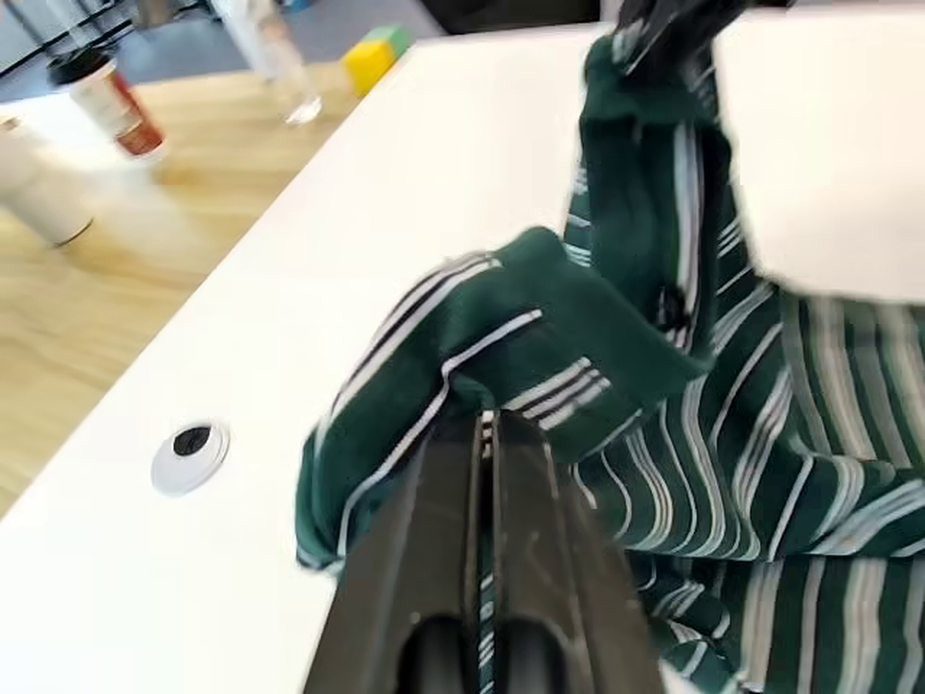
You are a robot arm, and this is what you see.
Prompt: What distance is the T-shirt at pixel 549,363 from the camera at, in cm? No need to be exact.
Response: 11 cm

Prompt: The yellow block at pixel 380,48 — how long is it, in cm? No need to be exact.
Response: 10 cm

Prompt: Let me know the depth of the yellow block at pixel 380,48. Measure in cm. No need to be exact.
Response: 56 cm

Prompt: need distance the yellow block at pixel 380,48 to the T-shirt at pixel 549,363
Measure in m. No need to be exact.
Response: 0.63 m

